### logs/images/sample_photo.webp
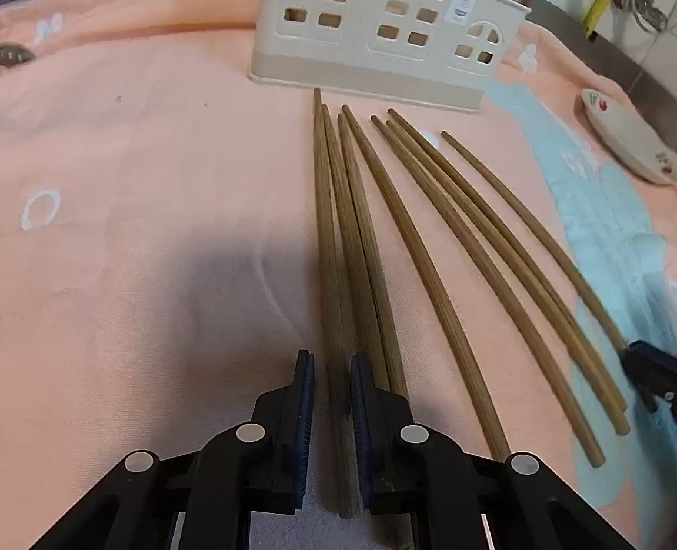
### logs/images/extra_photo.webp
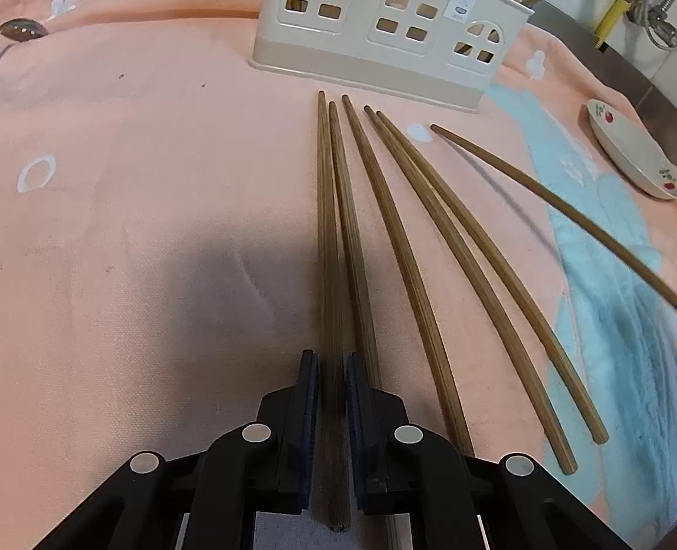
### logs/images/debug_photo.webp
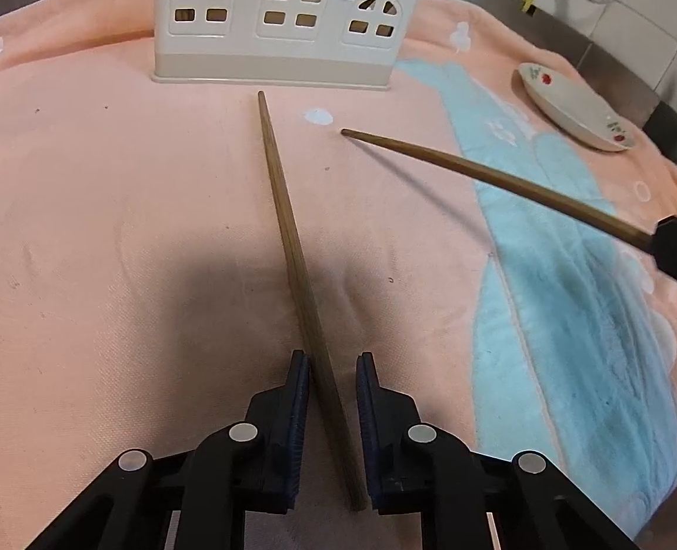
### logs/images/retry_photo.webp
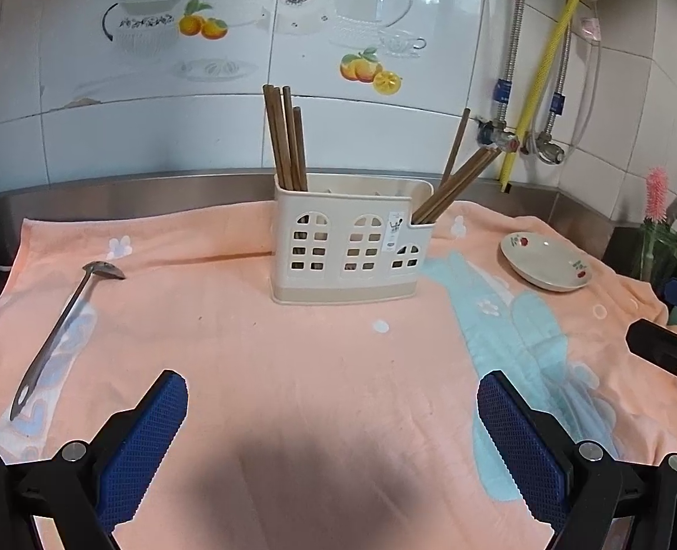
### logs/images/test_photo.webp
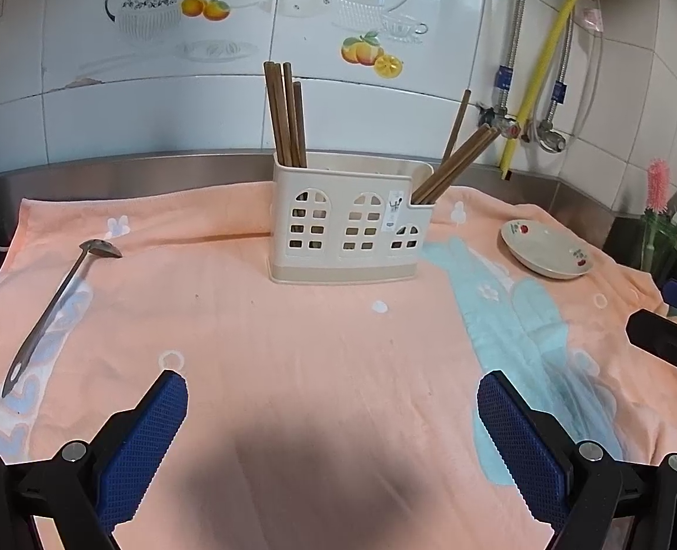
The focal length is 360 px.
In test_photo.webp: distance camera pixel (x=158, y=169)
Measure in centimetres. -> roughly 43.7 cm
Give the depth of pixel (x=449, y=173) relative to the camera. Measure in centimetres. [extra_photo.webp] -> roughly 21.2 cm
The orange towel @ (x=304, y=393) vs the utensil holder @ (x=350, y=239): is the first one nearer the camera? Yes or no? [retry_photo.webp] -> yes
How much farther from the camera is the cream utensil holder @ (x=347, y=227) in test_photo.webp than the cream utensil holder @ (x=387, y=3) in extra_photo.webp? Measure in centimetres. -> 21.9 cm
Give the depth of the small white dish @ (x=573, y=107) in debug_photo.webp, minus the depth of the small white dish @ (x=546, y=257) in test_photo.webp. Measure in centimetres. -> -18.6 cm
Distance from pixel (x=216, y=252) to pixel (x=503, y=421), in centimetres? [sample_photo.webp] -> roughly 13.9 cm
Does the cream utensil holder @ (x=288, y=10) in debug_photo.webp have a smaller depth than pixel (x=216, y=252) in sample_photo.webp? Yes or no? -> no
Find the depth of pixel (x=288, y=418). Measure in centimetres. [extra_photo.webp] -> roughly 8.6 cm
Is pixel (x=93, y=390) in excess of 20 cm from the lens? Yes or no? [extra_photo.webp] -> no
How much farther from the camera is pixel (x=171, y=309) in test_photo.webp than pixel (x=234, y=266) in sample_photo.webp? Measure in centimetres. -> 21.4 cm
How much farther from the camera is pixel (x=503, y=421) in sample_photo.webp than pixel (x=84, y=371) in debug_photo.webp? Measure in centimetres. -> 2.8 cm
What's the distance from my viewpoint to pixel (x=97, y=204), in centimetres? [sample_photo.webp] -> roughly 14.1 cm
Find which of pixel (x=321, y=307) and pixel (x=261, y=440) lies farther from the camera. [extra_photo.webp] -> pixel (x=321, y=307)
